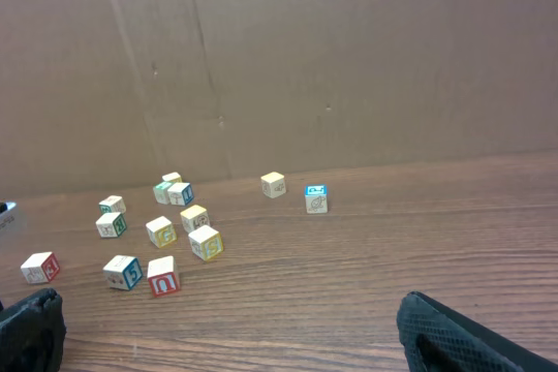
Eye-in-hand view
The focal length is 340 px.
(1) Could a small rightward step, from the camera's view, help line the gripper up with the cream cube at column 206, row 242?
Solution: no
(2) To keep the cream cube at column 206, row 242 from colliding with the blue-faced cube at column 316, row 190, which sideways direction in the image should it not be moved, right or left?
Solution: right
